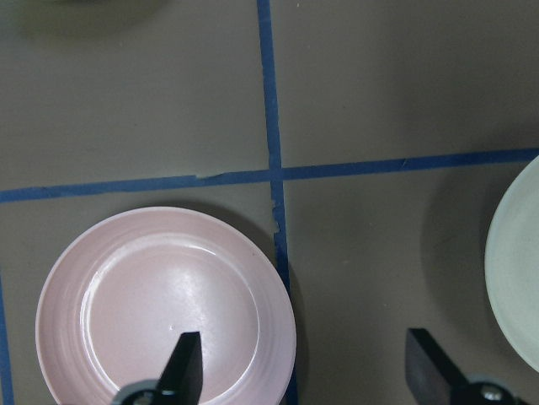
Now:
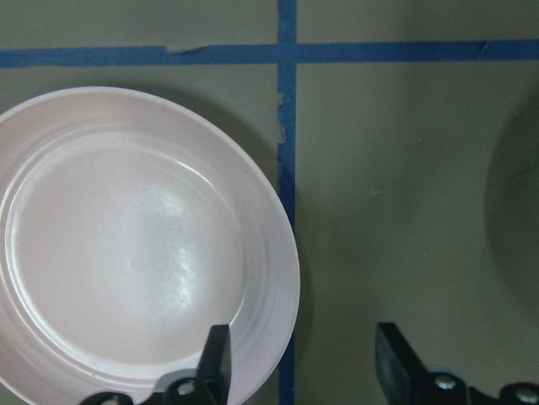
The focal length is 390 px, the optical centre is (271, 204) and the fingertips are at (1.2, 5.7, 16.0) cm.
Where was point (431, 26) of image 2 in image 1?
[368, 152]
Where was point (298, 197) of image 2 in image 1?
[291, 269]
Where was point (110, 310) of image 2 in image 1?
[157, 364]
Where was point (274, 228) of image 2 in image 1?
[275, 292]
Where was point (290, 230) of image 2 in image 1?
[286, 293]
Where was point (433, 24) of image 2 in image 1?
[369, 150]
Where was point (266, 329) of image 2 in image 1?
[274, 369]
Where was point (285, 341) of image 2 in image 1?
[288, 376]
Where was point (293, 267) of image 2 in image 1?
[290, 320]
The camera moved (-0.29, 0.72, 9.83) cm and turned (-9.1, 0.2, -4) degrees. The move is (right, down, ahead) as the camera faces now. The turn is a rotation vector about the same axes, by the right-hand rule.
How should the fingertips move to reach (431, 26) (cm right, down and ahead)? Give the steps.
Same point in image 1: (368, 152)
Lens distortion: small
Corrected for the turn = (368, 152) rotated by (9.1, -0.2, 4) degrees = (375, 94)
Disparity in y = 94 − 26 = 68 px
Pixels from centre = 94 − 204 = -110 px
Depth = (focal length × move down − pixels from centre × move ahead) ÷ disparity = (390 × 0.72 − (-110) × 9.83) ÷ 68 = (280.8 − (-1081.3)) ÷ 68 = 1362.1 ÷ 68 = 20.0 cm
Right of the camera = (x − centre x) × depth ÷ focal length = (431 − 271) × 20.0 ÷ 390 = 8.2 cm
Down from the camera = (y − centre y) × depth ÷ focal length = (26 − 204) × 20.0 ÷ 390 = -9.1 cm
Offset = (right, down, depth) − fingertips = (8.2, -9.1, 20.0) − (1.2, 5.7, 16.0) = (7.0, -14.8, 4.0) cm
If I closed now, would that point be between the fingertips? no
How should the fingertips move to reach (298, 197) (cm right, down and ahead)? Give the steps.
Same point in image 1: (291, 269)
Lens distortion: small, but the point shifts too little to triangulate reliably
Depth ≈ 22.3 cm
Right of the camera = (x − centre x) × depth ÷ focal length = (298 − 271) × 22.3 ÷ 390 = 1.5 cm
Down from the camera = (y − centre y) × depth ÷ focal length = (197 − 204) × 22.3 ÷ 390 = -0.4 cm
Offset = (right, down, depth) − fingertips = (1.5, -0.4, 22.3) − (1.2, 5.7, 16.0) = (0.3, -6.1, 6.3) cm
If I closed now, would that point be between the fingertips? no
